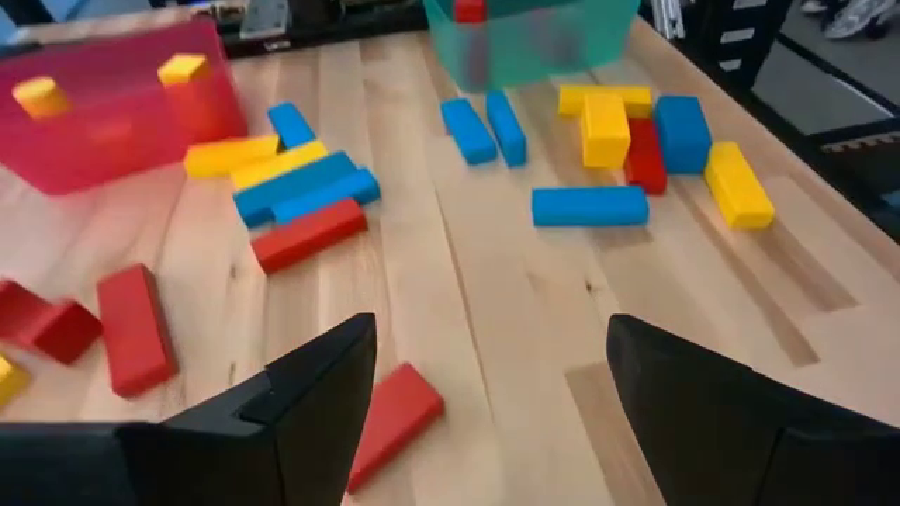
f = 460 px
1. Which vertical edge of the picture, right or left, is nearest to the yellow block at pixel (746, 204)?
Right.
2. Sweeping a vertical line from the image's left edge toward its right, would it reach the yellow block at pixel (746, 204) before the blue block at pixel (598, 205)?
No.
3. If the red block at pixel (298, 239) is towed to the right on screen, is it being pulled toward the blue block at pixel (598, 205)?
Yes.
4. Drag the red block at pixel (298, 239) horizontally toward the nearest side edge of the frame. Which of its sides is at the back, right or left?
Right.
